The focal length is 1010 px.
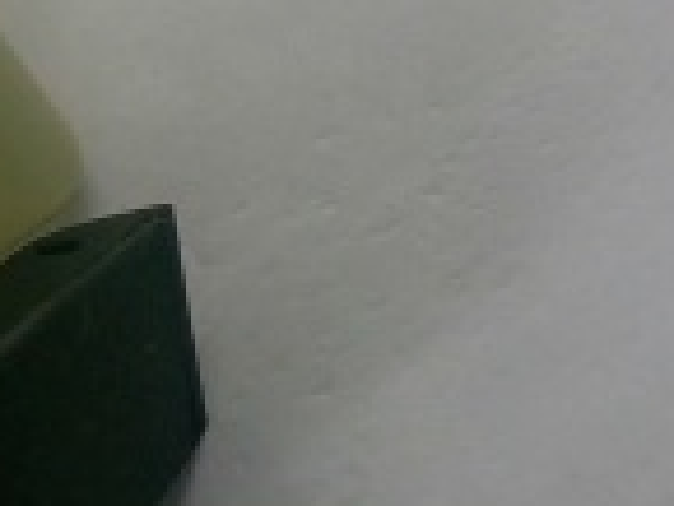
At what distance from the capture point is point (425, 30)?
4.69 inches

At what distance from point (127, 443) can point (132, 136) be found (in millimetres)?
46

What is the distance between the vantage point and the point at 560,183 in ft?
0.351

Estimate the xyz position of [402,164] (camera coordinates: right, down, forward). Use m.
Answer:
(0.007, -0.010, 0.112)

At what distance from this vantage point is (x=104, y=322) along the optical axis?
82 millimetres

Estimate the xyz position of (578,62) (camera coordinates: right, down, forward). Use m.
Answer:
(0.027, -0.022, 0.113)

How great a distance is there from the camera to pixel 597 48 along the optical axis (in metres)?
0.113

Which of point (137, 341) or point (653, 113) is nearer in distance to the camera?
point (137, 341)

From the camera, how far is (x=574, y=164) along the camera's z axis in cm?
10.8

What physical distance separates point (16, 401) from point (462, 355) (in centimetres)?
4.3

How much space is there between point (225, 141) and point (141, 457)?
0.043 m

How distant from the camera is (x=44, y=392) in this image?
0.248 feet

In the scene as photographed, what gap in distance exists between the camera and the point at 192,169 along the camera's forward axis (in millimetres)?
117

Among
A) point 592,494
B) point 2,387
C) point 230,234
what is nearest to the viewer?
point 2,387

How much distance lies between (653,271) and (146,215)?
1.91 inches

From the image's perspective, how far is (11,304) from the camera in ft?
0.255

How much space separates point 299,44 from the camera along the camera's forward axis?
0.399ft

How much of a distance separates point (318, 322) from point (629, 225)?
0.034 meters

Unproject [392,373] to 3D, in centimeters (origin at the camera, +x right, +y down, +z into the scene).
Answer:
(0.6, 1.2, 10.1)

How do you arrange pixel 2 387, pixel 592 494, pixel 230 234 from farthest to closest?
pixel 230 234 > pixel 592 494 > pixel 2 387

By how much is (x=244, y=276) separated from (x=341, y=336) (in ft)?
0.041

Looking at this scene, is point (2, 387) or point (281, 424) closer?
point (2, 387)

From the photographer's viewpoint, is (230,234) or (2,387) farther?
(230,234)
